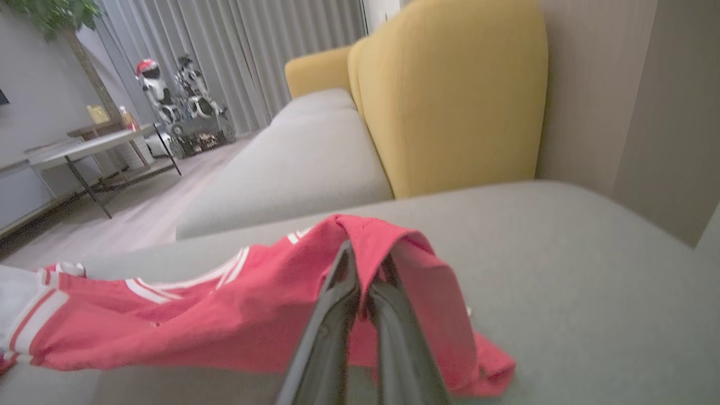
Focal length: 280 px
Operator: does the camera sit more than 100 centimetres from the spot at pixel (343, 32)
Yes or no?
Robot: Yes
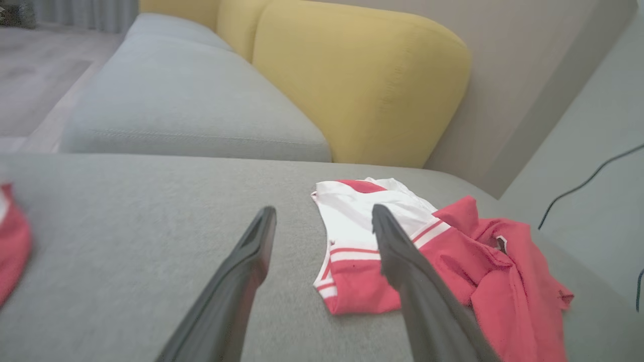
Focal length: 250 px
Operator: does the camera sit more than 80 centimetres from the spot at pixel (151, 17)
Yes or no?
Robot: Yes
